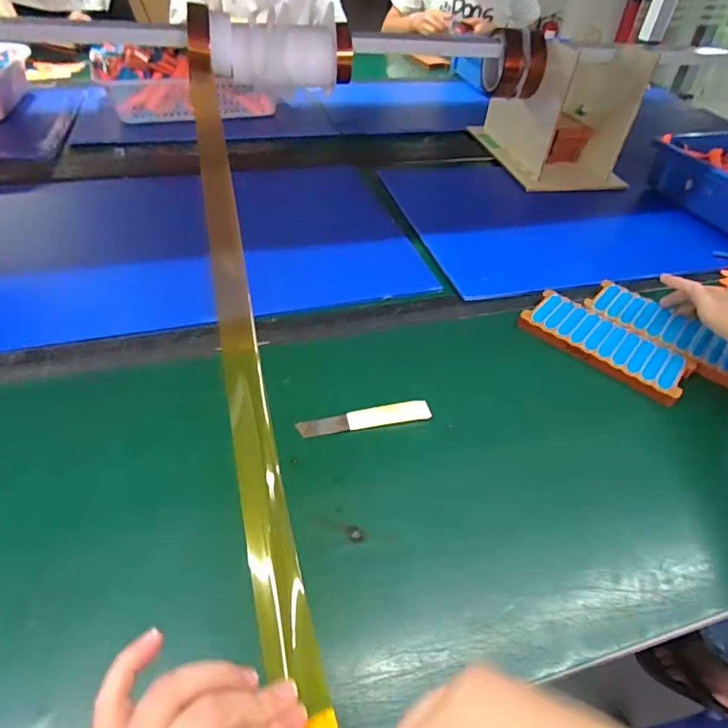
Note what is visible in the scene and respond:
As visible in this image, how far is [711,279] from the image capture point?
707 millimetres

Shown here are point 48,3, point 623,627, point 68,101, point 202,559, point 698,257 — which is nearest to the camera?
point 623,627

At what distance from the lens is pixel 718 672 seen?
80.6 centimetres

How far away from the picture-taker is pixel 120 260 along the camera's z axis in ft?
2.69

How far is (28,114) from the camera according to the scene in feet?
3.32

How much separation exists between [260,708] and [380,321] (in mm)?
394

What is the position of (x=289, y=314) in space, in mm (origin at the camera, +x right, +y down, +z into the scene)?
(-85, -56, 561)

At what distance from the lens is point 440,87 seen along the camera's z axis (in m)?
1.37

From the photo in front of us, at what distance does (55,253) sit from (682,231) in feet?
3.33

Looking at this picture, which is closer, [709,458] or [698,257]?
[709,458]

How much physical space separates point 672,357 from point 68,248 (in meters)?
0.84

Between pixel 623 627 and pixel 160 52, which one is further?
pixel 160 52

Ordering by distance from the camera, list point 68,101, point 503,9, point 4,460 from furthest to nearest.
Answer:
1. point 503,9
2. point 68,101
3. point 4,460

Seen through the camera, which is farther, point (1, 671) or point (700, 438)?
point (700, 438)

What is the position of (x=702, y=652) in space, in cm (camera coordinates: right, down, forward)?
(56.6, 48.2, 82.9)

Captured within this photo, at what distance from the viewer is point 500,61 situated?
2.808 feet

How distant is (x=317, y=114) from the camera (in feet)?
3.64

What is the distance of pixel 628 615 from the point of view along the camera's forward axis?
1.131ft

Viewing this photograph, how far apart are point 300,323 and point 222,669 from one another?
36.3cm

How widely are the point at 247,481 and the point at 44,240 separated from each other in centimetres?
65.1

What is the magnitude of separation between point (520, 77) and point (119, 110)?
2.439 feet

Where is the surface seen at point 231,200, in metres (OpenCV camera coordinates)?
(-0.127, -0.156, 0.471)

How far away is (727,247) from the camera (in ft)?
2.52
